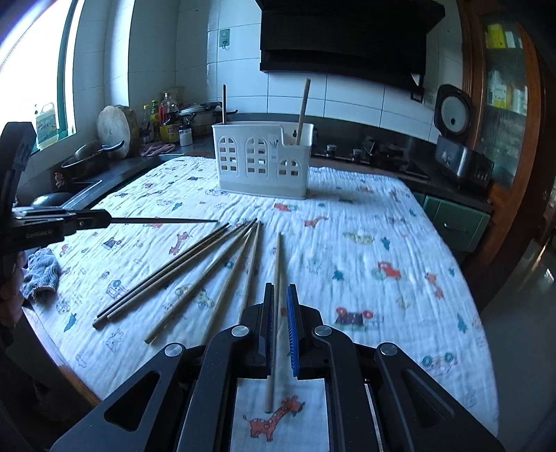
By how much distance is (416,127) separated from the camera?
0.925 metres

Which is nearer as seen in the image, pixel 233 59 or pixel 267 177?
pixel 267 177

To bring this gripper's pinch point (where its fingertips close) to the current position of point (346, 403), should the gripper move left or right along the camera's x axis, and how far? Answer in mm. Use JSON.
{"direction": "right", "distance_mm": 17}

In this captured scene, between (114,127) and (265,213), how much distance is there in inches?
38.39

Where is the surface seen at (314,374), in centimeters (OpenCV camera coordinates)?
(1.3, 4.8, 6.2)

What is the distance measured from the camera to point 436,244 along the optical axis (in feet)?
0.981

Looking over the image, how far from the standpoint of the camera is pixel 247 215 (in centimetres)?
35.5

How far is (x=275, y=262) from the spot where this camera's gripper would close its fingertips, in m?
0.135

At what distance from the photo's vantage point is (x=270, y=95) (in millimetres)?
1036

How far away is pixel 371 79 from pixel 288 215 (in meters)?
1.015

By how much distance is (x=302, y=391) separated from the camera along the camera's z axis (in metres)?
0.141

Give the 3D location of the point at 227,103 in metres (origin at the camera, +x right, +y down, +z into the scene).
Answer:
(-0.304, -0.819, 1.102)

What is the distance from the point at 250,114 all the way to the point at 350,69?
637 millimetres

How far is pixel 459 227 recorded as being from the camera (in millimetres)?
649

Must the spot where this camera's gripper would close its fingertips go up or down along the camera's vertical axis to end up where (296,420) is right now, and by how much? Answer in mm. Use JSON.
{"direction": "down", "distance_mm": 106}

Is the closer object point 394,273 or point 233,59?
point 394,273

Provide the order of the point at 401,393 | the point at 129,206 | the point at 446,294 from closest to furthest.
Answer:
the point at 401,393
the point at 446,294
the point at 129,206

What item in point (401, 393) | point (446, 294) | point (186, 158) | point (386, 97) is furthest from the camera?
point (386, 97)

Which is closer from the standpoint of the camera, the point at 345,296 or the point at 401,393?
the point at 401,393

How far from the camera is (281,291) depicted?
22.9cm

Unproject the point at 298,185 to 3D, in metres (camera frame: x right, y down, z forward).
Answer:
(0.041, -0.097, 0.401)

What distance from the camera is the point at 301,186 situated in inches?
15.82

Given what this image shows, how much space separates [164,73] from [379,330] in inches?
61.54

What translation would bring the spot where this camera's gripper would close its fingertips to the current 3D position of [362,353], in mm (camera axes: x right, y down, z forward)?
(31, 6, -63)

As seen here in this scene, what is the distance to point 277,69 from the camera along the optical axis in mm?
885

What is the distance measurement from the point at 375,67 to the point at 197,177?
1044 mm

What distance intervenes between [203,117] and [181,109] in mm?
174
